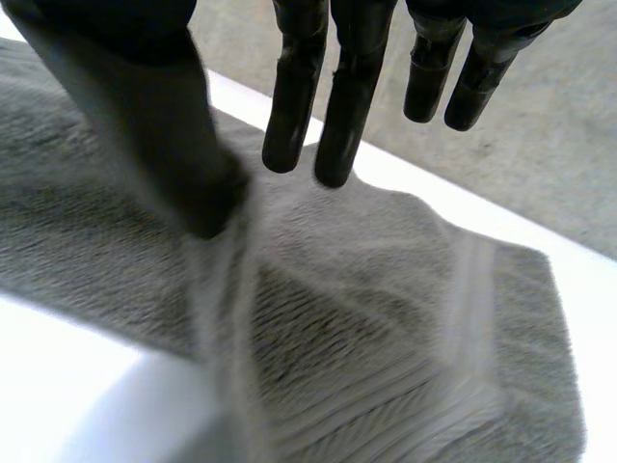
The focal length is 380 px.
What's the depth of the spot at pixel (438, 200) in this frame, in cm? 56.2 centimeters.
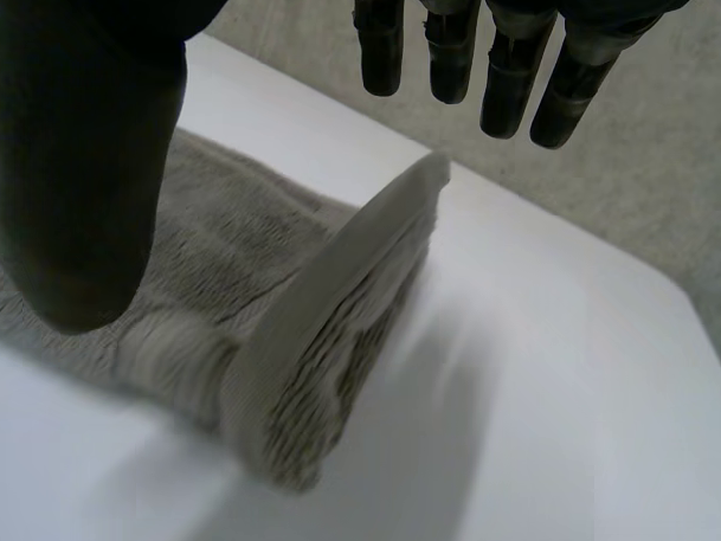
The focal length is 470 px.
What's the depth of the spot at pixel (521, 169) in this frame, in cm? 60.2 centimeters.
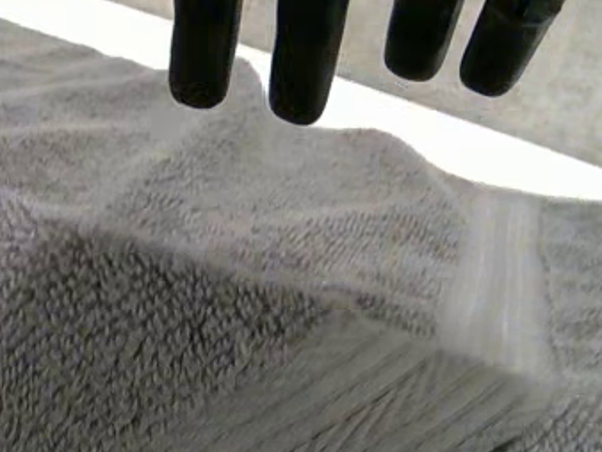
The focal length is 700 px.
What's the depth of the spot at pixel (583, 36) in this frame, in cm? 64.3 centimeters.
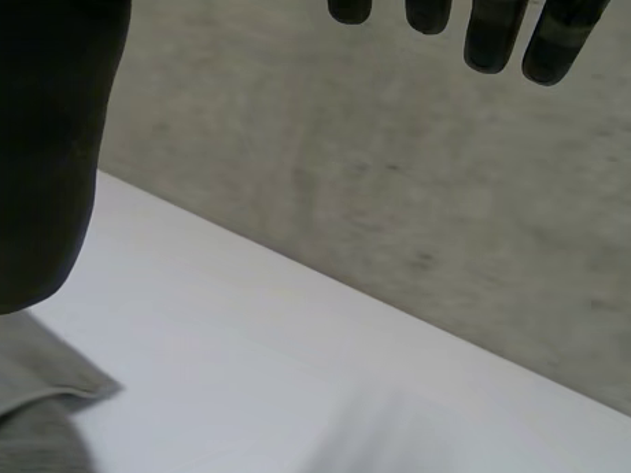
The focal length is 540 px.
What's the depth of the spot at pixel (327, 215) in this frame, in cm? 71.5 centimeters.
